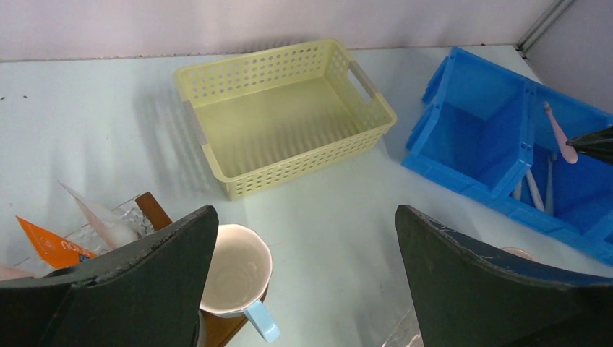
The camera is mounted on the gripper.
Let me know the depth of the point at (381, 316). approximately 16.6 in
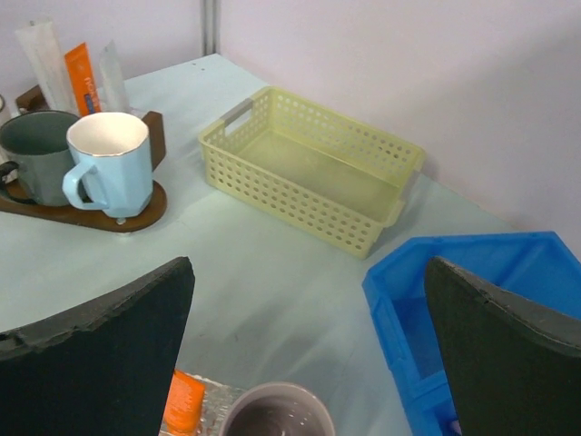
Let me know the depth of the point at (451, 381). approximately 4.7 in
